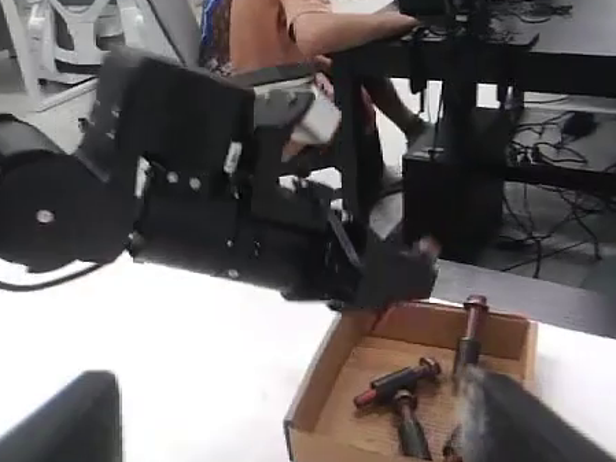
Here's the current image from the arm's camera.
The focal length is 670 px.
Prompt: Depth of pixel (574, 23) from the viewer?
(A) 2 ft
(B) 5 ft
Response: B

Prompt: Camera distance of pixel (452, 351)?
(A) 2 ft
(B) 3 ft
(C) 1 ft
Response: A

Prompt: Which of pixel (574, 203) and the box at (361, 454) is the camera farther from?
(A) pixel (574, 203)
(B) the box at (361, 454)
Response: A

Prompt: quick check: pixel (601, 135) or pixel (99, 133) closer to cam?
(A) pixel (99, 133)
(B) pixel (601, 135)
Response: A

Prompt: How far from the camera would you say pixel (548, 43) is? Round it.
Response: 4 ft.

Prompt: is the camera less than 2 ft away from pixel (305, 25)
(A) No
(B) Yes
Response: A

